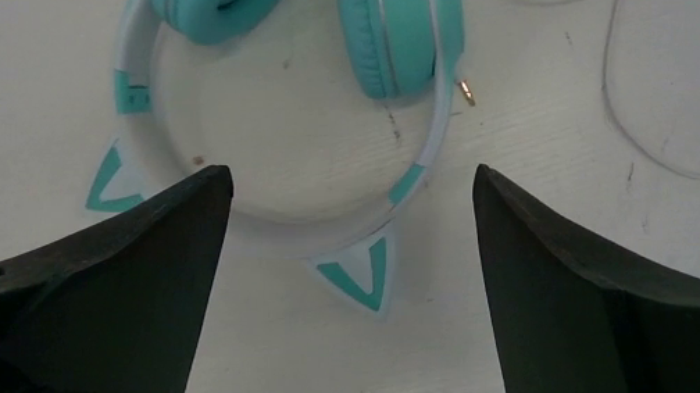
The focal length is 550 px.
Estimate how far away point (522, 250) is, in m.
0.10
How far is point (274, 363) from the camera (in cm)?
29.0
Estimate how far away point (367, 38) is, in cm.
23.4
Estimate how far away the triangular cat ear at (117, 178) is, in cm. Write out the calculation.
Physical size ≈ 2.4 cm
Opposite edges: (97, 172), (139, 186)
Apparent size = sqrt((139 - 97)^2 + (186 - 172)^2) = 44 px
Depth = focal length * physical size / apparent size = 550 * 2.4 / 44 = 30.0 cm
